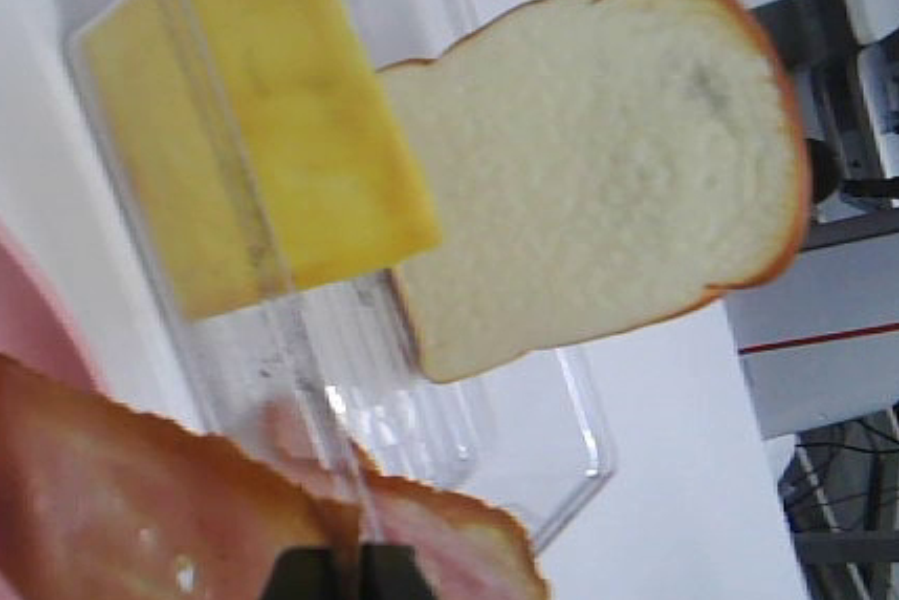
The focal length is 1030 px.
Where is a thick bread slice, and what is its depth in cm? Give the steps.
Pixel: (608, 137)
Edge pixels: (539, 1), (633, 325)
Size in pixels = √((633 − 539)² + (325 − 1)²) = 337 px
Real size ≈ 10.0 cm
Depth = focal length × real size ÷ size in pixels = 1030 × 10.0 ÷ 337 = 30.6 cm
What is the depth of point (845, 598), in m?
2.830
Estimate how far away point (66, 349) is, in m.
0.216
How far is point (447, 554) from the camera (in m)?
0.240
